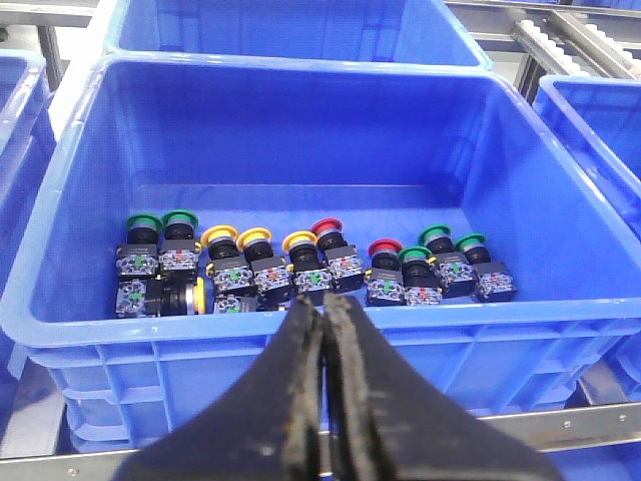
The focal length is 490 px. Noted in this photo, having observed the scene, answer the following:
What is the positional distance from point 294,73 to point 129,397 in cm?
33.6

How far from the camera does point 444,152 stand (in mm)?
609

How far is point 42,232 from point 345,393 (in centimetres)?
28.4

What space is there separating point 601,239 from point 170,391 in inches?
13.38

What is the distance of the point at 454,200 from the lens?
2.060ft

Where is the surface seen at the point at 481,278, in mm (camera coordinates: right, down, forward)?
(162, 59, 503)

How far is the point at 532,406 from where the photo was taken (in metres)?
0.412

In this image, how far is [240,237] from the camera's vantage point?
50.0 cm

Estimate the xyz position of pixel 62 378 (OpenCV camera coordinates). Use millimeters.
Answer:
(-157, 96, 303)

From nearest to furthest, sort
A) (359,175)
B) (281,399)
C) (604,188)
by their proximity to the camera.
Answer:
(281,399) < (604,188) < (359,175)

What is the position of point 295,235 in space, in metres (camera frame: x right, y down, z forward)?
(-0.026, 0.017, 0.511)

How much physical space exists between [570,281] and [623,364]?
92 millimetres

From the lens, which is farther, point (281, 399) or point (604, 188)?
point (604, 188)

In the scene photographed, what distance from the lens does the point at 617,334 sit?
1.113 ft

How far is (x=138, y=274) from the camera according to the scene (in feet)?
1.474

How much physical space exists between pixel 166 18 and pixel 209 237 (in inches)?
15.90

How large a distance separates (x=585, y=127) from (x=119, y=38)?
480 mm

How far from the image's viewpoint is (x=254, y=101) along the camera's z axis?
20.45 inches

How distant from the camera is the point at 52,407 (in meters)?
0.367

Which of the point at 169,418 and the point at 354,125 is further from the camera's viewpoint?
the point at 354,125

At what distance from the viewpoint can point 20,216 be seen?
381mm

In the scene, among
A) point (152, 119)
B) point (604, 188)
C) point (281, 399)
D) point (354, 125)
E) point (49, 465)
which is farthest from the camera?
point (354, 125)

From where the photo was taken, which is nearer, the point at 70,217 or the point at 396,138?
the point at 70,217
